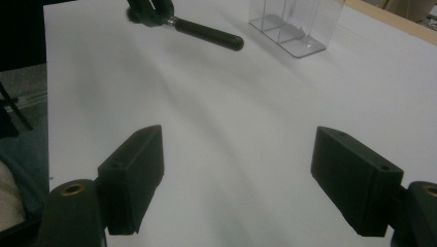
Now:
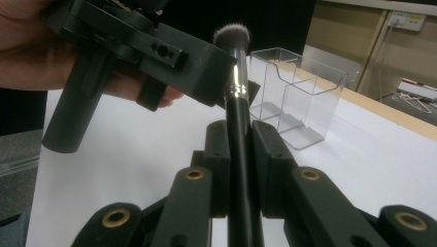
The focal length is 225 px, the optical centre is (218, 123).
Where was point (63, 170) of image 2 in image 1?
[70, 77]
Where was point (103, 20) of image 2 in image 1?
moved
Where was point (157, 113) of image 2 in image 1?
[156, 27]
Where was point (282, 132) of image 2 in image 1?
[283, 42]
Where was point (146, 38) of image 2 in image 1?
moved
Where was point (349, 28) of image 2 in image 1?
out of view
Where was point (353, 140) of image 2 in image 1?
[356, 50]
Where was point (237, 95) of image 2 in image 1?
out of view
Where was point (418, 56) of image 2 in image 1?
out of view
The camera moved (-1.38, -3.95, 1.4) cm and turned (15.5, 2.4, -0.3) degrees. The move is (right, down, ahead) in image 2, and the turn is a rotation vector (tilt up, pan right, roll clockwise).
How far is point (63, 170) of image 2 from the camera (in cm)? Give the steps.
In image 1: (70, 77)
Lens distortion: small
With the camera's turn undone = (70, 77) rotated by (-15.5, -2.4, 0.3) degrees = (59, 137)
Disparity in y = 137 - 170 = -33 px
Pixels from centre = 137 - 123 = 14 px
Depth = (focal length × move down - pixels from centre × move ahead) / disparity = (225 × (-3.95) - 14 × 1.4) / (-33) = (-888.75 - 19.6) / (-33) = -908.35 / (-33) = 27.5 cm
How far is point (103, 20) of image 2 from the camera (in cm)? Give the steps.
In image 1: it moved, so can't triangulate
Depth ≈ 9.3 cm
